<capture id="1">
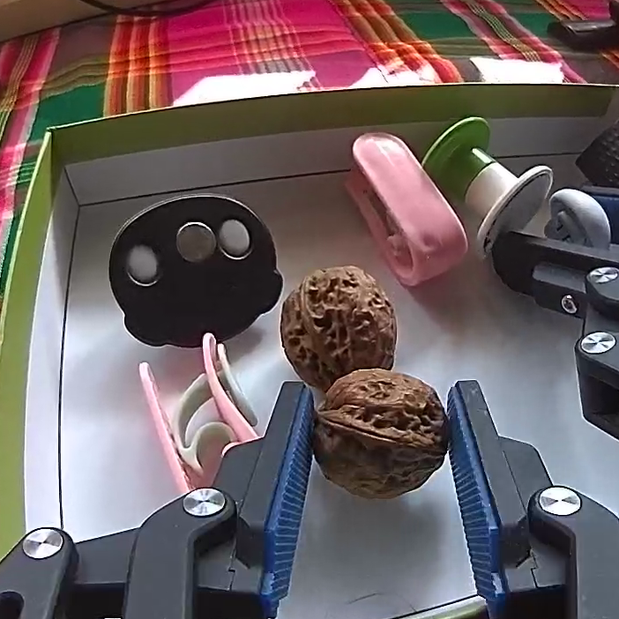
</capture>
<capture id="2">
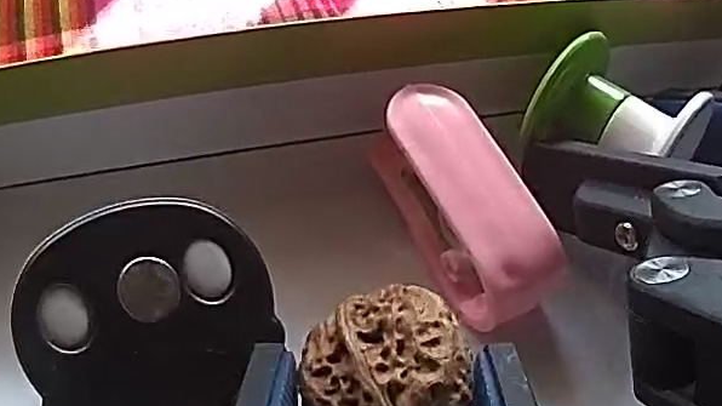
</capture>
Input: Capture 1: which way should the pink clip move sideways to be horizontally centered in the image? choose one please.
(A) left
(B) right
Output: (A) left
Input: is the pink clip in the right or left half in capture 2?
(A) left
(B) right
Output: (B) right
